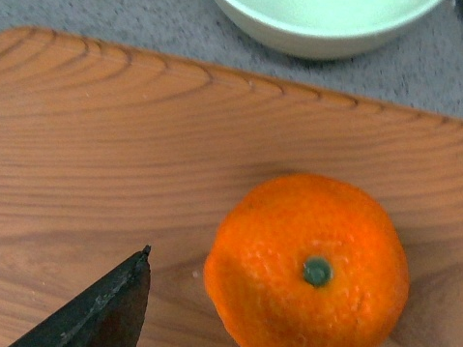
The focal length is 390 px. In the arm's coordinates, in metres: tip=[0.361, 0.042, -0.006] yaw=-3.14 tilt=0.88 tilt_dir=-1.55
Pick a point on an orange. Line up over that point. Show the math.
Orange: at (306, 274)
Where the gripper would land: (306, 275)
Error right in the image ≈ 0.000 m
Error up in the image ≈ 0.000 m
Image right, in the arm's axes = (cos(yaw), sin(yaw)) = (cos(-3.14), sin(-3.14)) = (-1.000, -0.002)
Image up, in the arm's axes = (-sin(yaw), cos(yaw)) = (0.002, -1.000)
Move = error right × image right + error up × image up = 0.000 × (-1.000, -0.002) + 0.000 × (0.002, -1.000) = (0.000, 0.000) m
New position = tip + move = (0.361, 0.042) + (0.000, 0.000) = (0.361, 0.042) m
Distance to move = √(0.000² + 0.000²) = 0.000 m
Lined up already (within 0.02 m)? 0.000 < 0.02, so yes
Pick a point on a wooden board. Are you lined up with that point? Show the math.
Wooden board: at (104, 149)
Where the gripper would land: (306, 275)
Error right in the image ≈ -0.096 m
Error up in the image ≈ 0.070 m
Image right, in the arm's axes = (cos(yaw), sin(yaw)) = (cos(-3.14), sin(-3.14)) = (-1.000, -0.002)
Image up, in the arm's axes = (-sin(yaw), cos(yaw)) = (0.002, -1.000)
Move = error right × image right + error up × image up = -0.096 × (-1.000, -0.002) + 0.070 × (0.002, -1.000) = (0.096, -0.070) m
New position = tip + move = (0.361, 0.042) + (0.096, -0.070) = (0.457, -0.028) m
Distance to move = √(0.096² + (-0.070)²) = 0.119 m
Lined up (within 0.02 m)? 0.119 ≥ 0.02, so no
